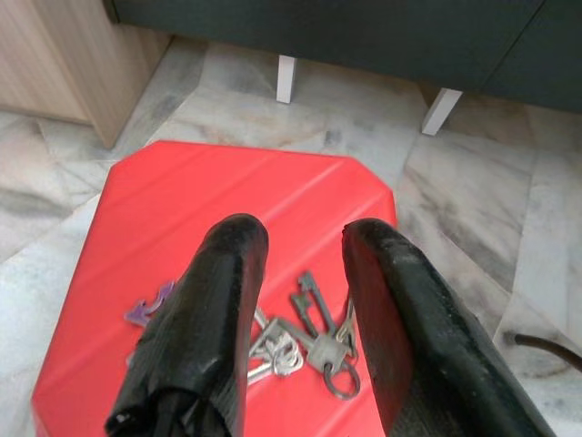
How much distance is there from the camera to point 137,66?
2.997 feet

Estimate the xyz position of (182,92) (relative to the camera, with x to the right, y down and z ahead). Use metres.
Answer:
(-0.289, -0.336, 0.998)

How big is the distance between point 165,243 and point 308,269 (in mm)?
115

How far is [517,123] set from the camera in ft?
3.402

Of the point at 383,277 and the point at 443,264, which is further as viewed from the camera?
the point at 443,264

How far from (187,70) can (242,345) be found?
110.6 centimetres

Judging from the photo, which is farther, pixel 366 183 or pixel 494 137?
pixel 494 137

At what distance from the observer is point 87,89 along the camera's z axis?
746mm

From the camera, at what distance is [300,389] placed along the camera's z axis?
24.3 centimetres

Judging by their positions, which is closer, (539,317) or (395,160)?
(539,317)

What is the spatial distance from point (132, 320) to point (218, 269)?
226 millimetres

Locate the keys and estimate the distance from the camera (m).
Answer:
(306,341), 0.256 m

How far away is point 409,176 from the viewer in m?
0.921

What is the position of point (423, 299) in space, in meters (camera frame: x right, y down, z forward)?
(0.023, 0.014, 0.061)

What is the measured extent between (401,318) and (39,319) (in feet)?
2.671

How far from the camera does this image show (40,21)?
597 mm

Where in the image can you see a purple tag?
[147,310]

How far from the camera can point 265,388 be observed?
0.793 feet

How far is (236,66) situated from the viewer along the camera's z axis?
1063mm
